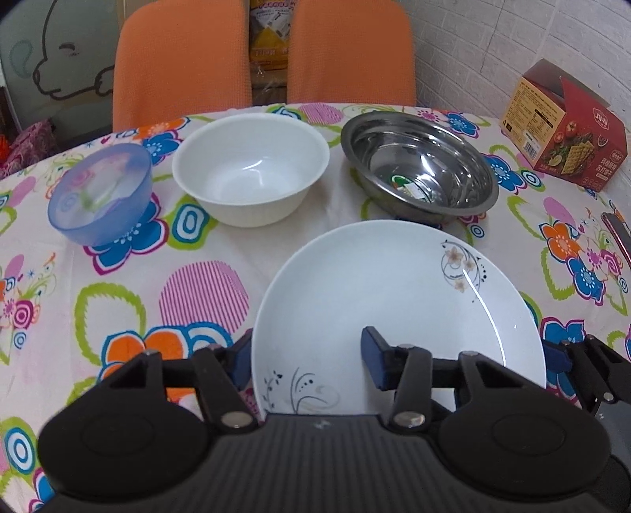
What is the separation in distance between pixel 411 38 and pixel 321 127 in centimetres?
64.5

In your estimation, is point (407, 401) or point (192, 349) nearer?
point (407, 401)

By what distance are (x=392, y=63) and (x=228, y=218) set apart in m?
0.764

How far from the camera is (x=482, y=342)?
16.4 cm

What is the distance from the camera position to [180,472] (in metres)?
0.041

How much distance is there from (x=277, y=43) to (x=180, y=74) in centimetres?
46.7

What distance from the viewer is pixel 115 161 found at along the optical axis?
0.208m

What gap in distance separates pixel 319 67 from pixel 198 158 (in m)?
0.611

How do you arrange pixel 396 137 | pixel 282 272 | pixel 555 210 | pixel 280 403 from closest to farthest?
pixel 280 403
pixel 282 272
pixel 396 137
pixel 555 210

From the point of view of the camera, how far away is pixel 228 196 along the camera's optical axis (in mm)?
231

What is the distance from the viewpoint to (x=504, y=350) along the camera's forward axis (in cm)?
15.8

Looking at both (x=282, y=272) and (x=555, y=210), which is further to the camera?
(x=555, y=210)

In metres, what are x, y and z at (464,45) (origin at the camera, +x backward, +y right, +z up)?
(-0.623, 0.412, 0.644)

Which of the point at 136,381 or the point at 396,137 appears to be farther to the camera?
the point at 396,137

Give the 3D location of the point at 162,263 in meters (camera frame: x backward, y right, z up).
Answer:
(-0.190, -0.119, -0.001)

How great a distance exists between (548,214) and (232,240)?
363 mm

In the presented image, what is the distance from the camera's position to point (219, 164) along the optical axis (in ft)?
0.757

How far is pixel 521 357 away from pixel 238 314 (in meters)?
0.182

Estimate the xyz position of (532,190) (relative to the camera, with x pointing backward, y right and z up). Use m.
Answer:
(-0.314, 0.276, 0.097)

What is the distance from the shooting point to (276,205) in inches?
7.17

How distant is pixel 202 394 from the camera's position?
6.9 cm

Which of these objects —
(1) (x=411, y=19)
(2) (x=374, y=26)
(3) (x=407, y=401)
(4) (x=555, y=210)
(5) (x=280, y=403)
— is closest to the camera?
(3) (x=407, y=401)

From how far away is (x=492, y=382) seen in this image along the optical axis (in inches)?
3.20
